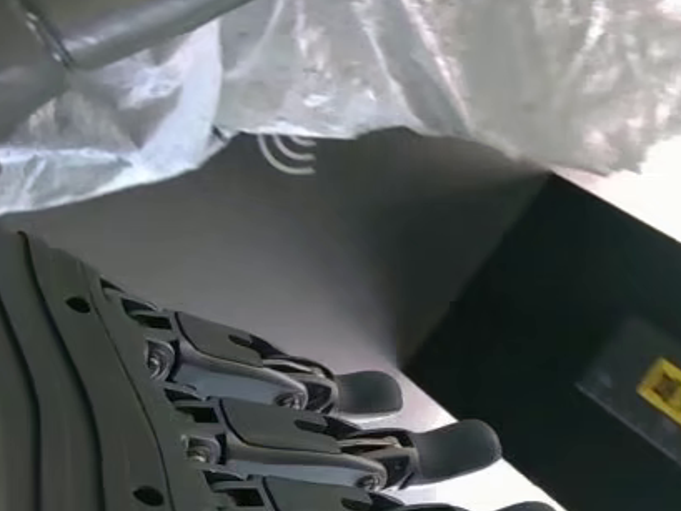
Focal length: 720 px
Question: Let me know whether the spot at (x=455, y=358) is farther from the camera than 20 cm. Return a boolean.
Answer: true

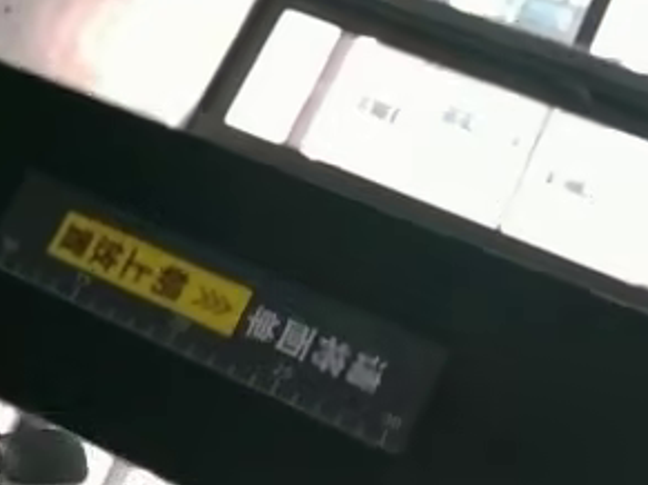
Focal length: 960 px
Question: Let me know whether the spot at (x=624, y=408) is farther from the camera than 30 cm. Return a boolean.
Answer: true

